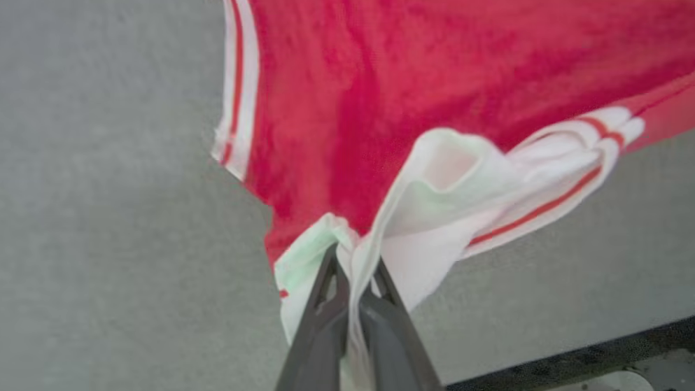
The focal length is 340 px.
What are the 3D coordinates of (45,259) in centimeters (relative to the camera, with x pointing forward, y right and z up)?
(17.9, -16.2, -3.4)

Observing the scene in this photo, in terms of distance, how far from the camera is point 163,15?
0.555 feet

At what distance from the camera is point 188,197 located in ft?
0.570

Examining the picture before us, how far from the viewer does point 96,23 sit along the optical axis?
0.563ft

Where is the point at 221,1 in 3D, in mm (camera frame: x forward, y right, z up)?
(167, -59, 91)

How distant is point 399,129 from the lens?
16.0 centimetres

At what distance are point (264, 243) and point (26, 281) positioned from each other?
134 mm

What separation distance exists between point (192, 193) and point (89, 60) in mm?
82

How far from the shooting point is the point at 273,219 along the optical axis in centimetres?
17.3

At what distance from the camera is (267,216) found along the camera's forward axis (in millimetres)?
175

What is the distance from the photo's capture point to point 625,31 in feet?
0.512

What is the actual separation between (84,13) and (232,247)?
0.135 m

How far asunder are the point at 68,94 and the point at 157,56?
0.051 meters

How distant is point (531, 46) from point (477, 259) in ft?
0.343

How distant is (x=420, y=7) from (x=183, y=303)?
18.6cm

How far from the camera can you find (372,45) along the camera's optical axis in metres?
0.156

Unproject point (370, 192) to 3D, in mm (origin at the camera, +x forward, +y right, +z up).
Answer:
(164, 11, 1)

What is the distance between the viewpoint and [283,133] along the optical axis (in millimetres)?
163
